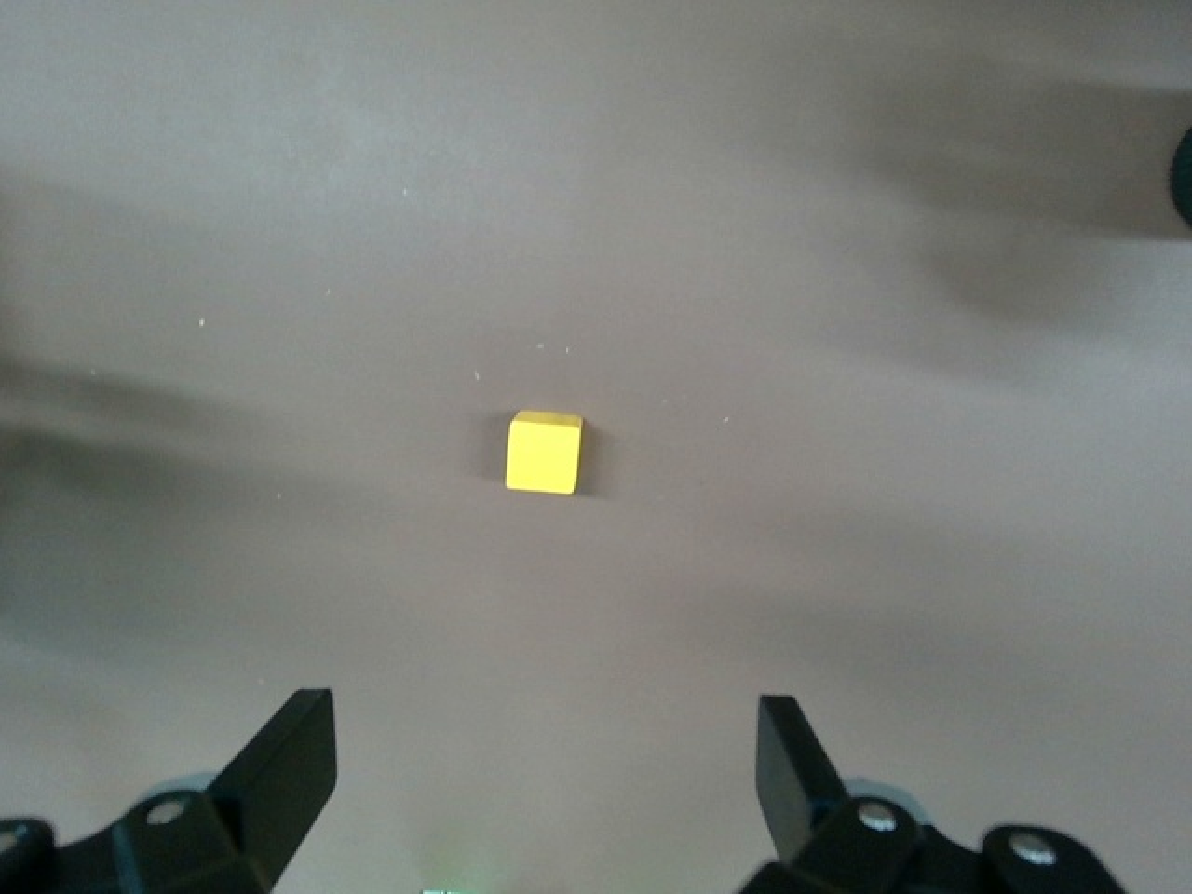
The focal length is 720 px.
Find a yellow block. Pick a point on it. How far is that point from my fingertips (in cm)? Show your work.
Where the fingertips would meet: pixel (553, 712), depth ≈ 16.4 cm
Yellow block: pixel (544, 438), depth ≈ 51.5 cm
Ahead = object depth - fingertip depth = 51.5 - 16.4 = 35.1 cm
Right of the fingertips ≈ -2.9 cm
Down from the fingertips ≈ -6.8 cm
Distance = sqrt(ahead^2 + right^2 + down^2) = sqrt(35.1^2 + (-2.9)^2 + (-6.8)^2) = 35.9 cm
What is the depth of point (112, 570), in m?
0.609
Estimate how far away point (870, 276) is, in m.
0.522
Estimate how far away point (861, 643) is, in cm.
58.3
